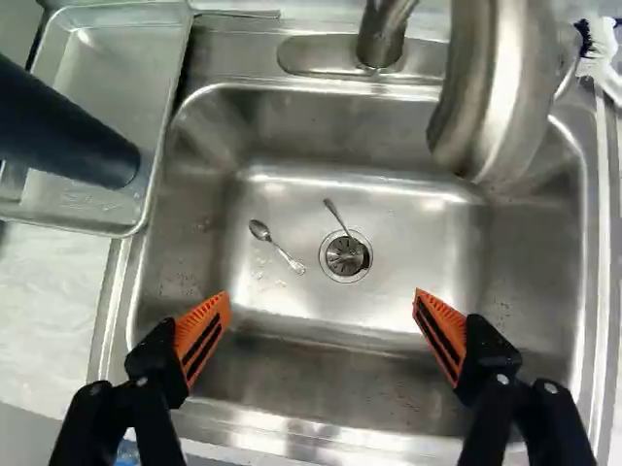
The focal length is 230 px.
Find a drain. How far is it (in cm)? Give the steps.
Pixel: (344, 256)
Edges: (319, 256), (371, 256)
Apparent size = 371 - 319 = 52 px
Physical size ≈ 11.3 cm
Distance = focal length · physical size / apparent size = 230 · 11.3 / 52 = 50.0 cm
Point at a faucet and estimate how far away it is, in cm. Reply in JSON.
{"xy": [487, 126], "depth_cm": 10.1}
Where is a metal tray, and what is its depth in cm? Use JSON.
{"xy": [113, 57], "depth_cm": 32.3}
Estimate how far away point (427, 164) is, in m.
0.43
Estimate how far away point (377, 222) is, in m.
0.50
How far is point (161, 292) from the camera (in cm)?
33.3
